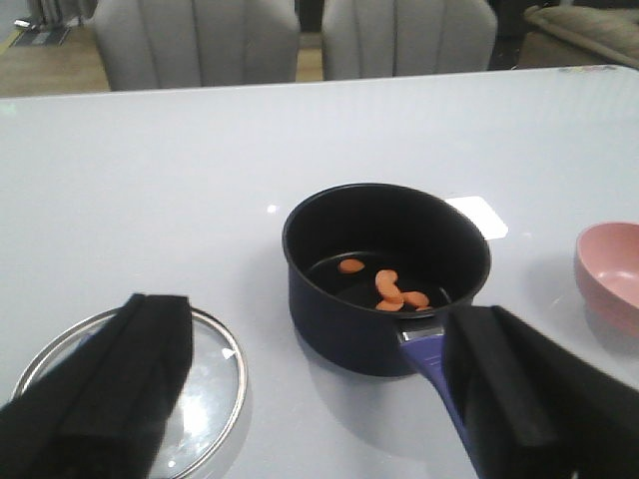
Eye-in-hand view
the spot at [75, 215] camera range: 56cm
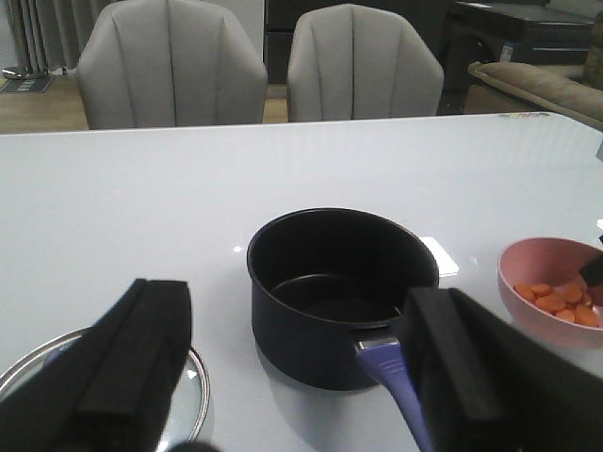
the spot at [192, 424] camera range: 36cm
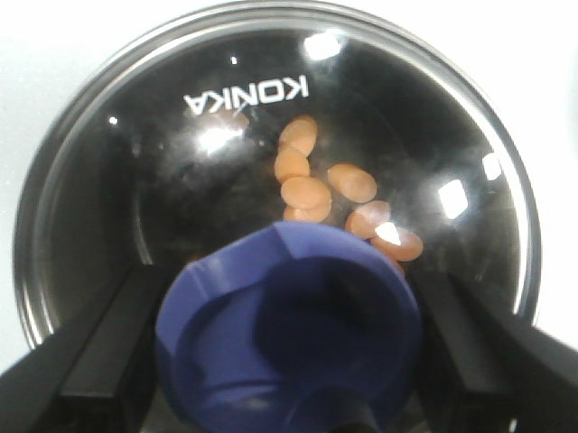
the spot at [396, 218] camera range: 22cm
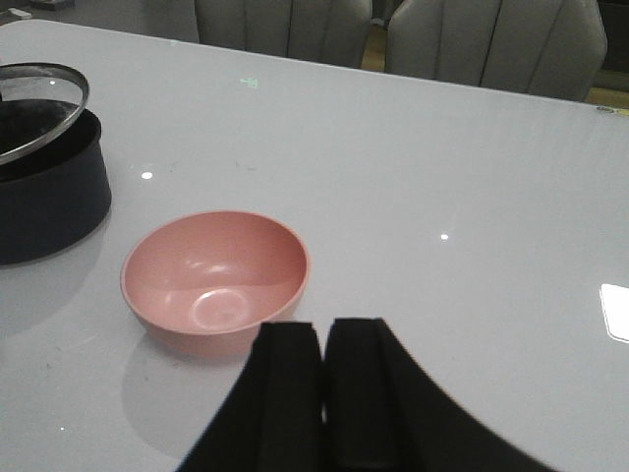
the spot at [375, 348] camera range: 10cm
